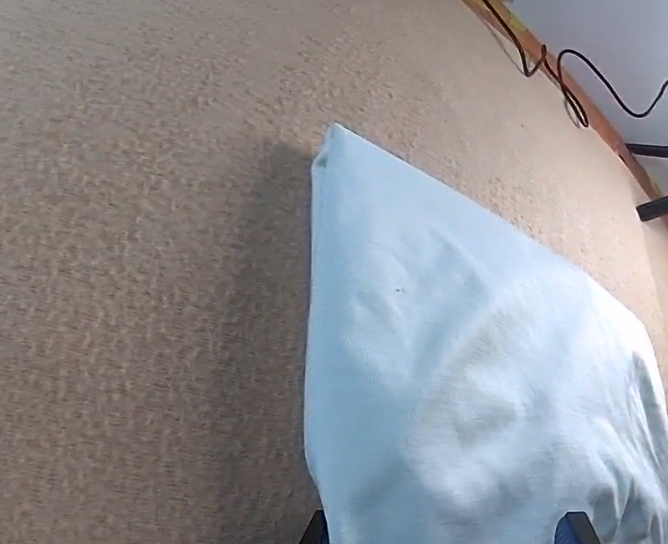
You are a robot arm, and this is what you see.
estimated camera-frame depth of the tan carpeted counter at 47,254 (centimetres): 10.0
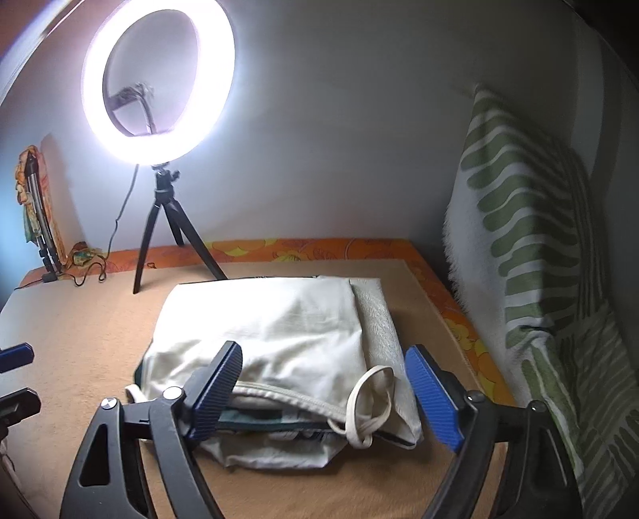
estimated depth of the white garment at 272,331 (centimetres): 24.4
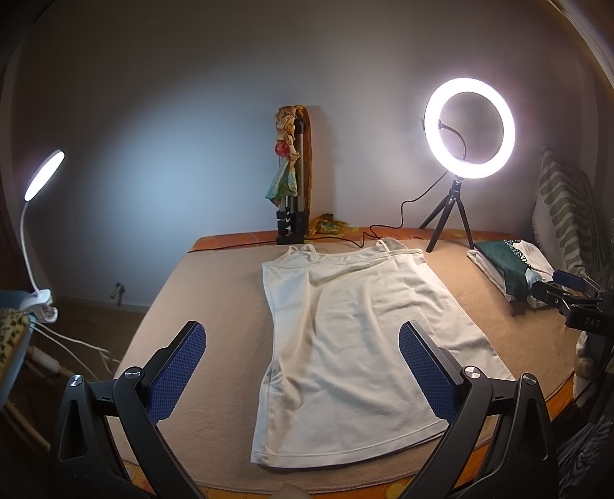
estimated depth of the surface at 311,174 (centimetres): 50.4
